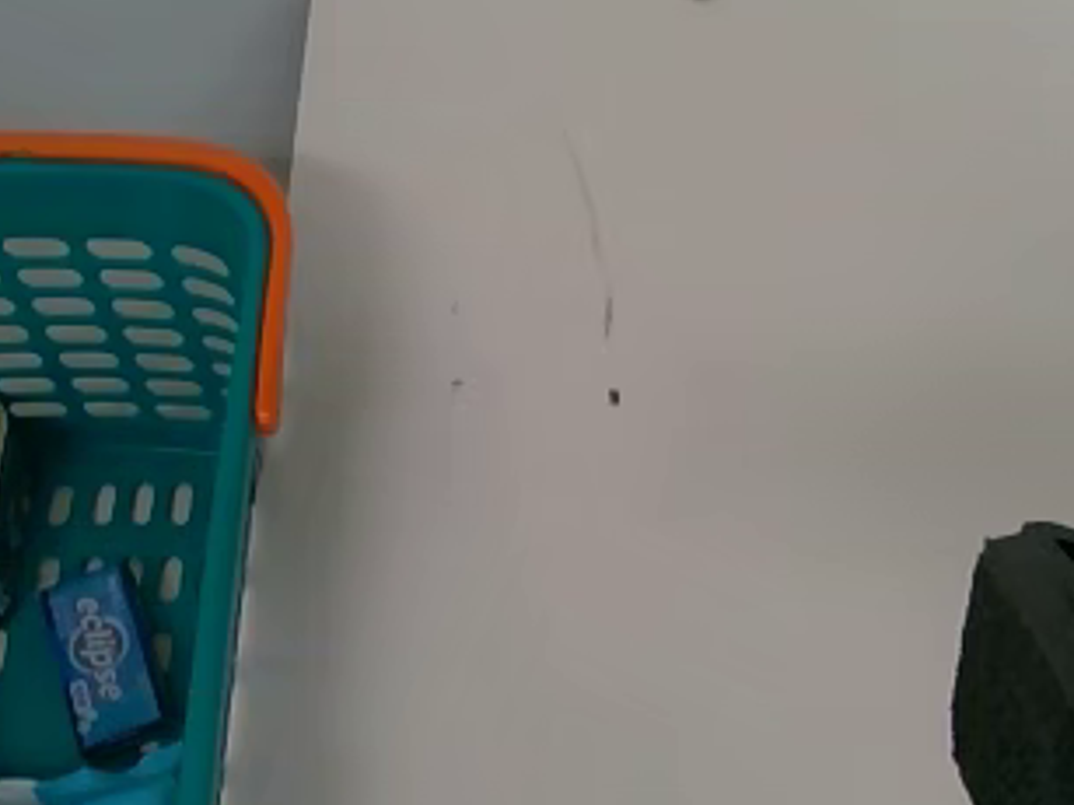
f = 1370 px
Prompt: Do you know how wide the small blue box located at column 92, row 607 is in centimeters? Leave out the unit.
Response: 3.6

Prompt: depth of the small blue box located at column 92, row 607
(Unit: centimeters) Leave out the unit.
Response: 58.3

